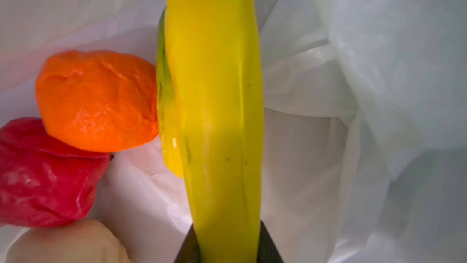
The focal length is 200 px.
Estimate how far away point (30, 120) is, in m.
0.129
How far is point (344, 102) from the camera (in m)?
0.131
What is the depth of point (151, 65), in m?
0.124
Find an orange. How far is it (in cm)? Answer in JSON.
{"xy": [95, 88], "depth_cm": 10.4}
